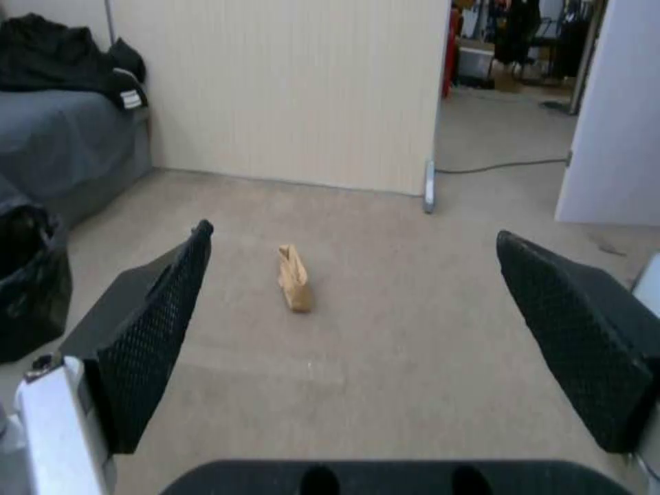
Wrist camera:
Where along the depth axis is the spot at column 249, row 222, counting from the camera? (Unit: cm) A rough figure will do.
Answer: 115
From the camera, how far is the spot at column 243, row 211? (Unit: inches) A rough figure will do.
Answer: 48
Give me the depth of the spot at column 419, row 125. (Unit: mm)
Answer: 1284
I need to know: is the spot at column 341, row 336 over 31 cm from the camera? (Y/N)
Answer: Y
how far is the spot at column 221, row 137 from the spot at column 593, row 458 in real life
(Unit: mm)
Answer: 1393
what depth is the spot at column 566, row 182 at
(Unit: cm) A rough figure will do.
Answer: 117
